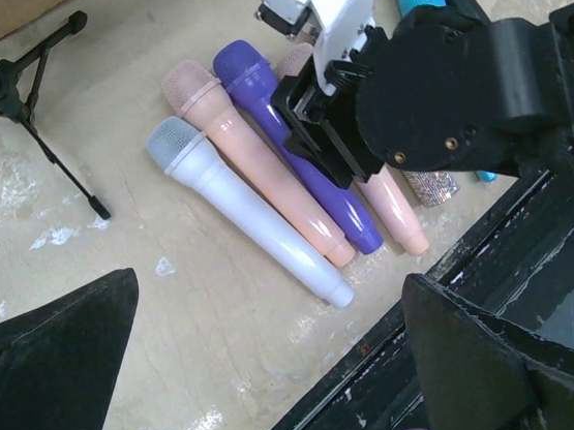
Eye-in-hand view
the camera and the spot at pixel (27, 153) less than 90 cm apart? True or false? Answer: True.
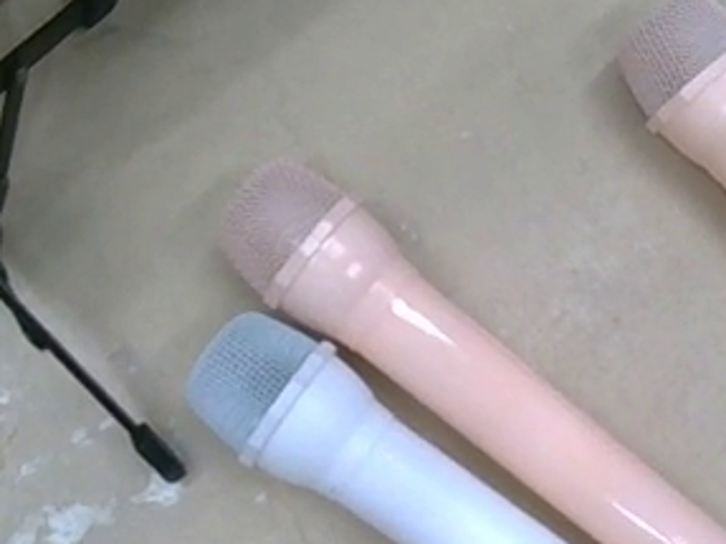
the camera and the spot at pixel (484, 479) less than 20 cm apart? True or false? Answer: False.
